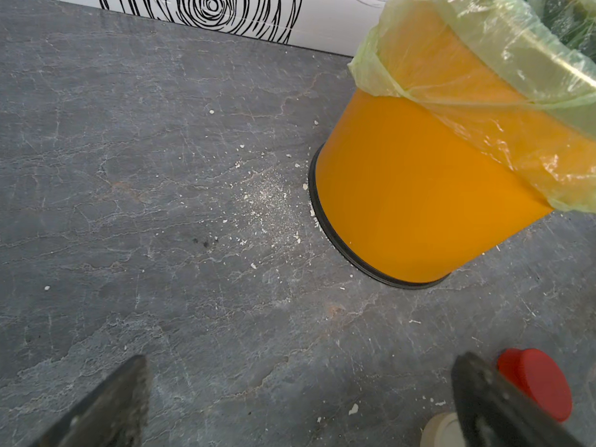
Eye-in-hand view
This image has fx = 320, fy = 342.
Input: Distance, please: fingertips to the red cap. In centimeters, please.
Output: The distance from the fingertips to the red cap is 38.3 cm.
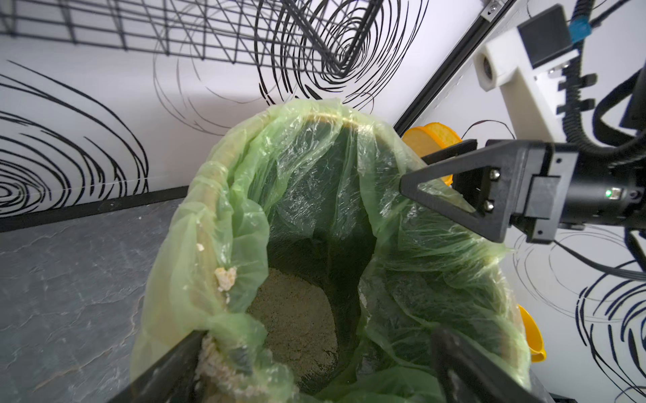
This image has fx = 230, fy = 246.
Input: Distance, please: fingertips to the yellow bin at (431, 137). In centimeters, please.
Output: The distance from the fingertips to the yellow bin at (431, 137) is 33.5 cm.
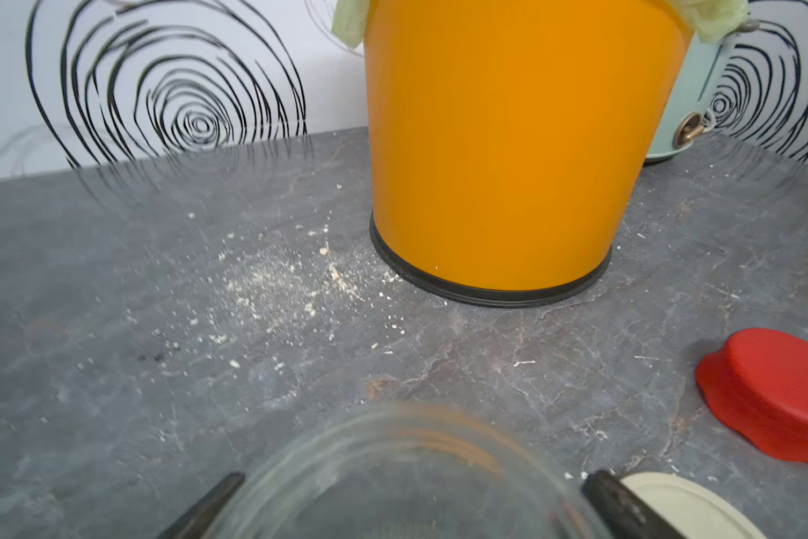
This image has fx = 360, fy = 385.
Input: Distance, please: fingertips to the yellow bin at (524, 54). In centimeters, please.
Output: The distance from the fingertips to the yellow bin at (524, 54) is 18.8 cm.
